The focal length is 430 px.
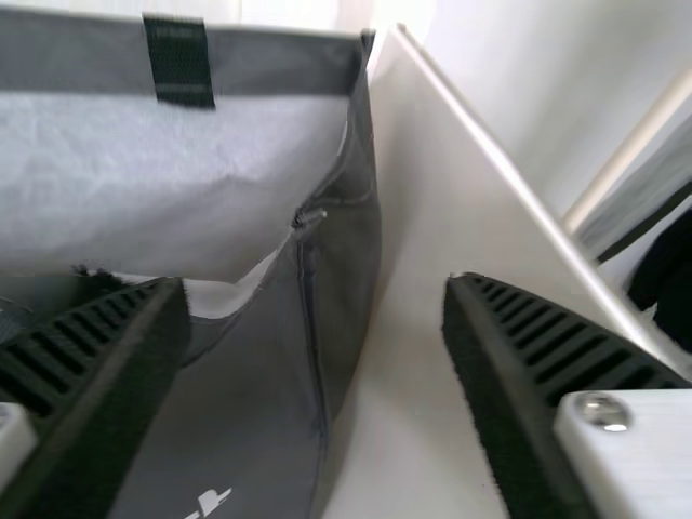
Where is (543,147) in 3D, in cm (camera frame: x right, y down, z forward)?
(31.8, -18.0, 68.4)

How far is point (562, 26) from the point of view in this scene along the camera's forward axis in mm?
535

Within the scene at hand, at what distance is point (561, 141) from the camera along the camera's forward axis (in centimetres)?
68.2

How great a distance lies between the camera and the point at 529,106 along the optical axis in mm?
619

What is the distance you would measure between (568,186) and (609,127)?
0.402 feet

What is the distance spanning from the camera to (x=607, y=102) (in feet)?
2.09

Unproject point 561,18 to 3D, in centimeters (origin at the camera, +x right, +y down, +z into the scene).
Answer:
(27.0, -30.1, 52.7)

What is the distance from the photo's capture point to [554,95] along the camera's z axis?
61.3 centimetres

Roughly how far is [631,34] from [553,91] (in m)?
0.11

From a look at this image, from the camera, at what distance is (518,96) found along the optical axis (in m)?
0.60

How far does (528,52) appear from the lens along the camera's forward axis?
55.3cm

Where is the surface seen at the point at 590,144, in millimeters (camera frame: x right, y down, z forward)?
(403, -189, 695)

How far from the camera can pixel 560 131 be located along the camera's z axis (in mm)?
666

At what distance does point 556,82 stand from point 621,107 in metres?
0.14

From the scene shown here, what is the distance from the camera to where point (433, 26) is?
501 millimetres
